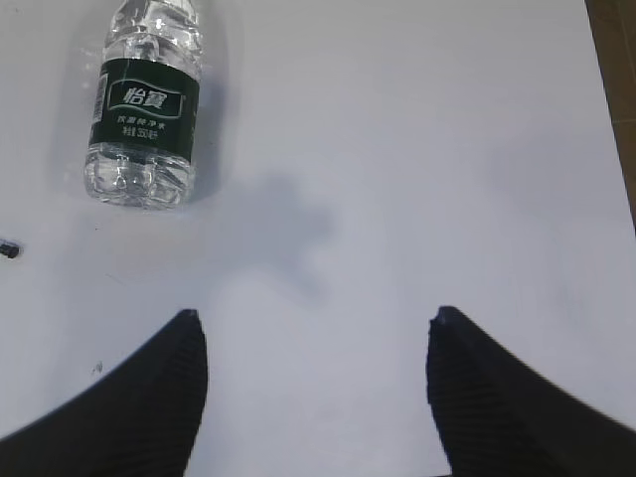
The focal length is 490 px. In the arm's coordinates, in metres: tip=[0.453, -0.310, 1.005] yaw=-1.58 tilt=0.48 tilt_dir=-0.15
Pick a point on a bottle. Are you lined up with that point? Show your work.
Bottle: at (140, 166)
Where the gripper would land: (287, 272)
Error right in the picture ~ -0.089 m
Error up in the picture ~ 0.066 m
Picture right, in the arm's axes = (cos(yaw), sin(yaw)) = (cos(-1.58), sin(-1.58)) = (-0.009, -1.000)
Picture up, in the arm's axes = (-sin(yaw), cos(yaw)) = (1.000, -0.009)
Move = error right * picture right + error up * picture up = -0.089 * (-0.009, -1.000) + 0.066 * (1.000, -0.009) = (0.067, 0.088) m
New position = tip + move = (0.453, -0.310) + (0.067, 0.088) = (0.520, -0.222) m
Length of the move = sqrt(0.067**2 + 0.088**2) = 0.111 m
Lined up (within 0.02 m)? 0.111 >= 0.02, so no
